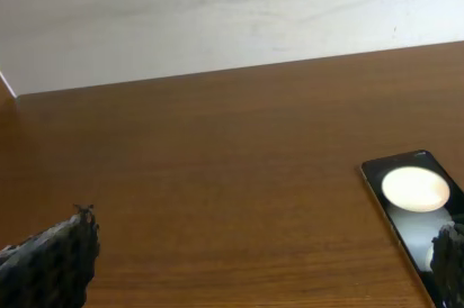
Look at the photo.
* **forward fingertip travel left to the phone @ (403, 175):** 21.4 cm
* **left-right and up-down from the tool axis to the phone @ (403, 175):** 12.4 cm right, then 13.5 cm down
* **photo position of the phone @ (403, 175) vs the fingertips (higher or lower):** higher
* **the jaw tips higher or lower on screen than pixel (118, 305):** higher
